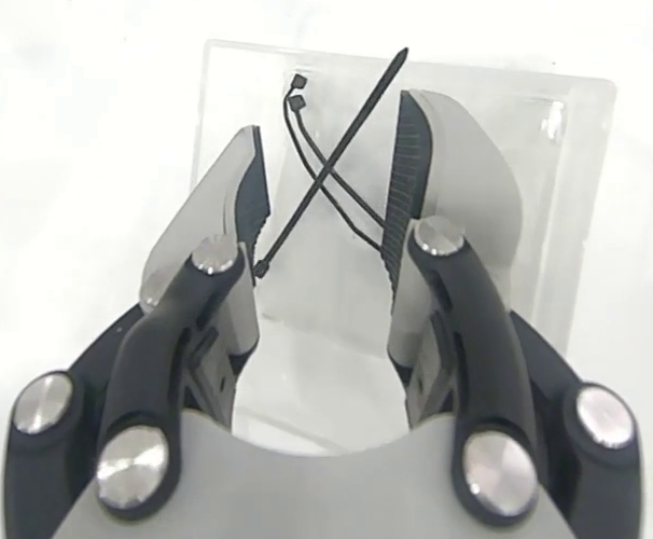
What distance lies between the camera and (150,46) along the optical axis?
16.3cm

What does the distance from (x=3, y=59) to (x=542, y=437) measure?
0.233 m

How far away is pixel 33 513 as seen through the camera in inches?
2.82

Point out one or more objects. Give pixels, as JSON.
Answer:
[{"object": "clear shallow tray", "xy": [584, 159]}]

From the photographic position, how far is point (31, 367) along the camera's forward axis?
22.7 cm

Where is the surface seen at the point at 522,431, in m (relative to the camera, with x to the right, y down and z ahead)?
(0.025, 0.019, 0.071)

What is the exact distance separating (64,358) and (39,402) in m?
0.156

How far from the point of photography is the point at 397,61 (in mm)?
135

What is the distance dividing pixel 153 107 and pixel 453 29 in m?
0.111

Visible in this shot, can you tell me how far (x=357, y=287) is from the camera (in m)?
0.161

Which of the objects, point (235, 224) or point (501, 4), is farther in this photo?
point (501, 4)

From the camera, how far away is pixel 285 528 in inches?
2.57

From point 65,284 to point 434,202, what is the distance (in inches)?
6.84

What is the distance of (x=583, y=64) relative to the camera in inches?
4.69

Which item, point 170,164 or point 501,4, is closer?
point 501,4

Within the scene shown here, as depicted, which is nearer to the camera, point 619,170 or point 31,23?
point 619,170

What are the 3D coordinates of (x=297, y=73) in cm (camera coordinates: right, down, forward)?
(-0.9, -6.4, 14.7)

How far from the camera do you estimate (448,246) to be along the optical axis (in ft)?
0.285
